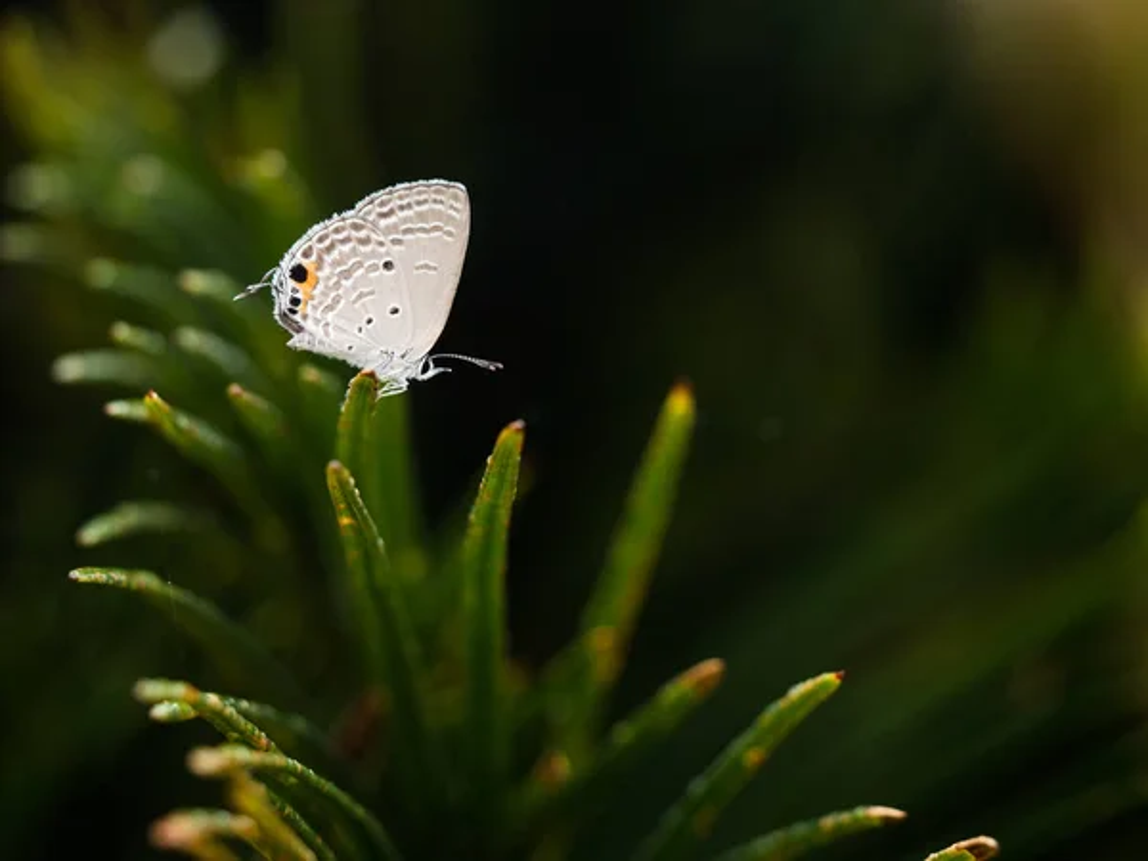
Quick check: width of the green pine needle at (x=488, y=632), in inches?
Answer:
Maybe 0.1 inches.
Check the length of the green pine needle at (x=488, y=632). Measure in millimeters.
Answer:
I'd put the green pine needle at (x=488, y=632) at 27 millimeters.
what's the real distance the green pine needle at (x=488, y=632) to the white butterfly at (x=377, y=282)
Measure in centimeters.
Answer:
roughly 3.3 centimeters
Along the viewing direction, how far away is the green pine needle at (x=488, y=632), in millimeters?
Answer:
124 millimeters or so.
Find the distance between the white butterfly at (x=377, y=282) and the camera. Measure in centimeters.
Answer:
Close to 14.3 centimeters.
